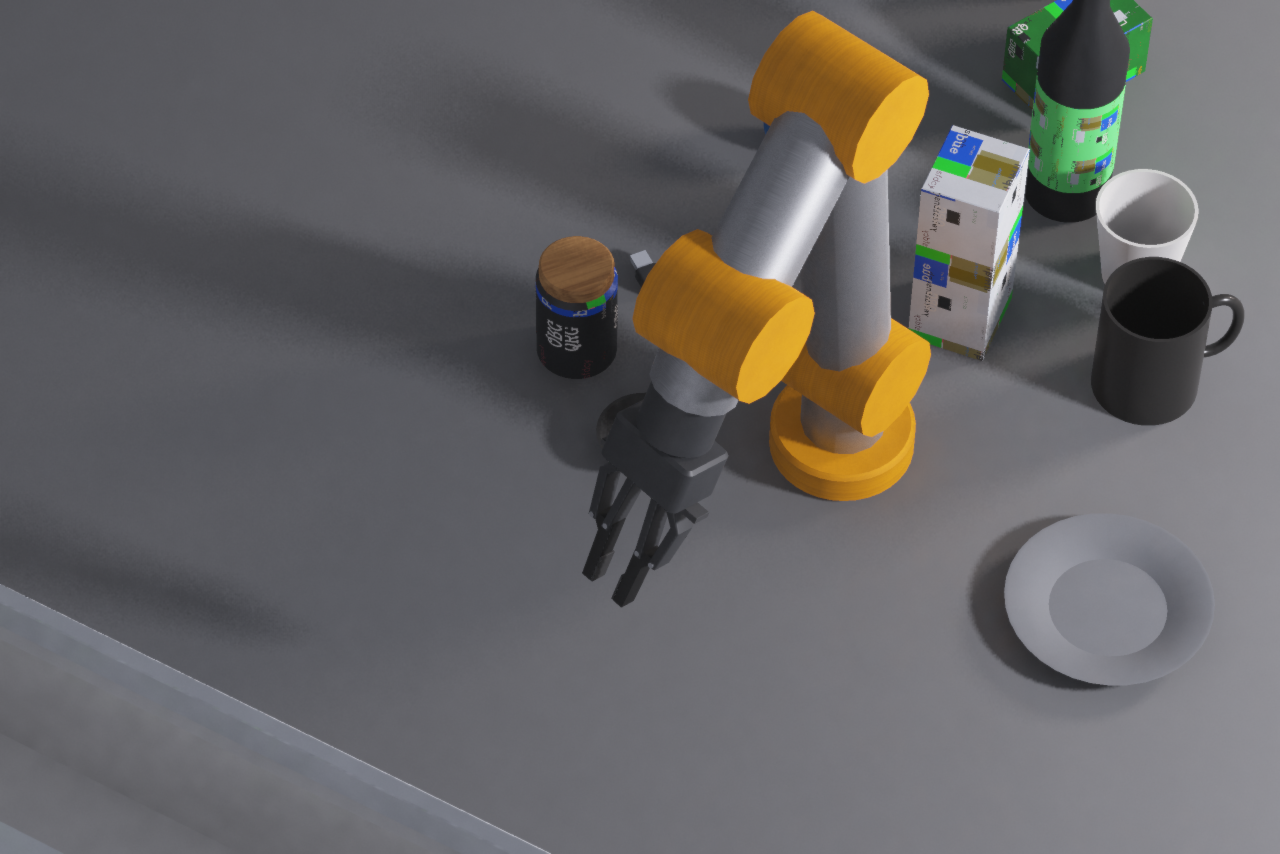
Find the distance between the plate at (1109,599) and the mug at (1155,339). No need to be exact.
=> Around 0.2 meters
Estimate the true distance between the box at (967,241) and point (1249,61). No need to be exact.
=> Around 0.5 meters
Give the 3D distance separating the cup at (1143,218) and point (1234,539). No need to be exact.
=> Around 0.3 meters
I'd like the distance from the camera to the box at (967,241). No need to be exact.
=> Around 3.8 meters
